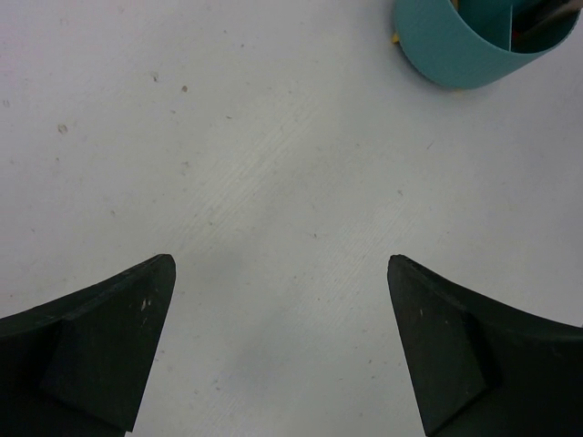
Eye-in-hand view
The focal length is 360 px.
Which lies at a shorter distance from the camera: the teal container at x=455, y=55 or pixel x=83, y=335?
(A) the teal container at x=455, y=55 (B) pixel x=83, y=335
B

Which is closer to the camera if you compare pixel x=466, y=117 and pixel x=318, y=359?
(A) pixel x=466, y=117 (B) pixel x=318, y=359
B

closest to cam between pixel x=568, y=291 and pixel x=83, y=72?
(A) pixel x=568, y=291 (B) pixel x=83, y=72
B

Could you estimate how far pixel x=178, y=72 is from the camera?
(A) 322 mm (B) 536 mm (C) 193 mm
A

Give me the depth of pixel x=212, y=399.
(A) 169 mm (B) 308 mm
B

